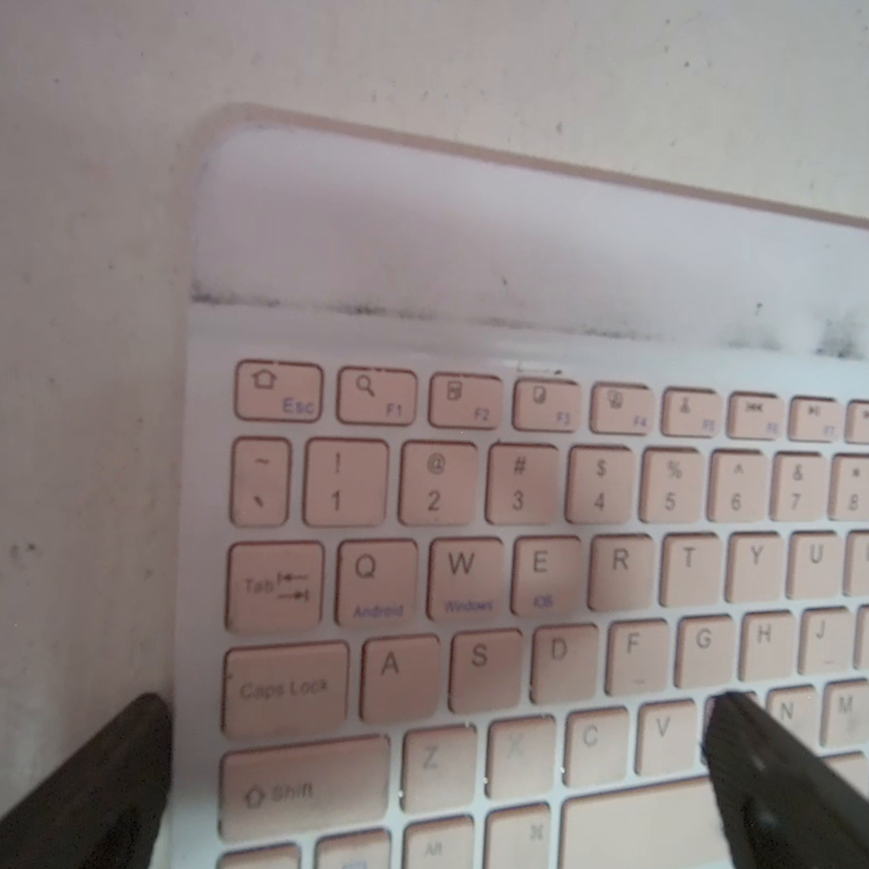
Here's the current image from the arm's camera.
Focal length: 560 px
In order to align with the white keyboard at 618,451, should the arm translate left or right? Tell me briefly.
Right!
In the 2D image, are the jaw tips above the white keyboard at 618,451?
No.
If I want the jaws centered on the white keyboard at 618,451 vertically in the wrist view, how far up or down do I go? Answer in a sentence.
It's 3.0 centimetres up.
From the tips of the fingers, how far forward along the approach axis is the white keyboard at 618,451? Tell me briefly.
3.6 centimetres more.
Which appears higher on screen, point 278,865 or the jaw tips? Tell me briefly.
The jaw tips are higher in the frame.
